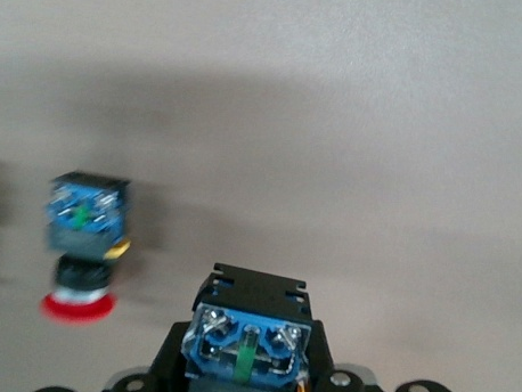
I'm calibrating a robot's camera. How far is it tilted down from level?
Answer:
About 73 deg
